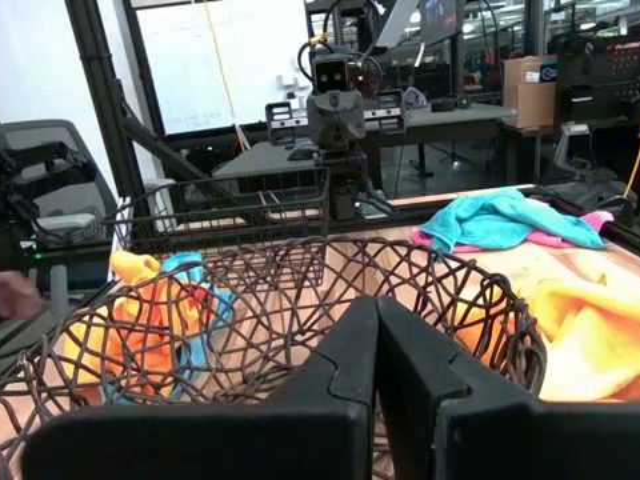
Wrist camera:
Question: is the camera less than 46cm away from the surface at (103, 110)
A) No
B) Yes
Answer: A

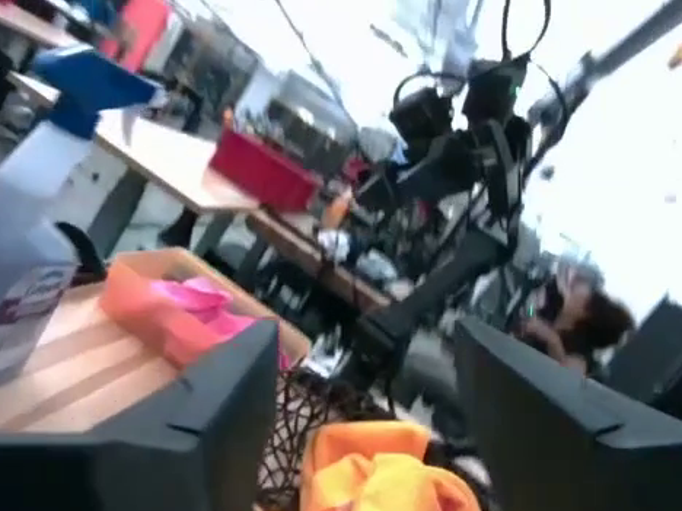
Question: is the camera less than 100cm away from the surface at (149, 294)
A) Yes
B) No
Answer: A

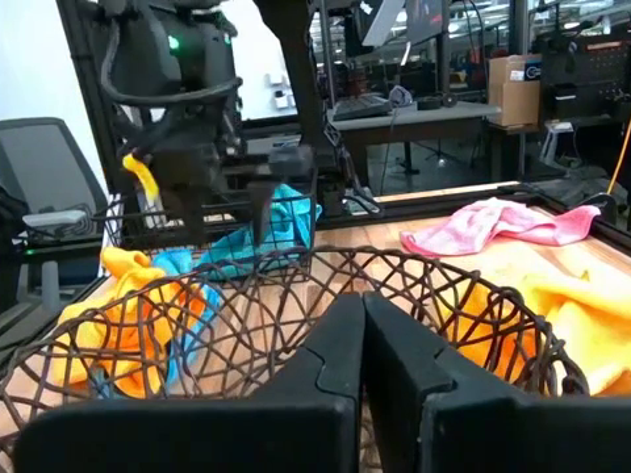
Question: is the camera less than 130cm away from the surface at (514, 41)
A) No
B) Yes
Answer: A

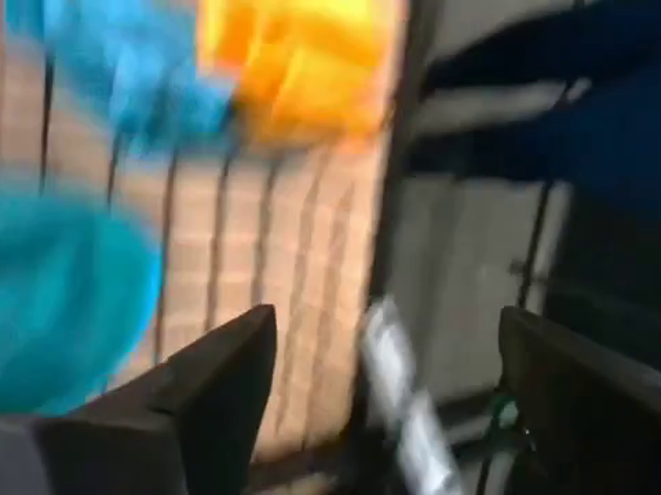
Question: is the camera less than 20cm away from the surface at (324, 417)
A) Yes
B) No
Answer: B

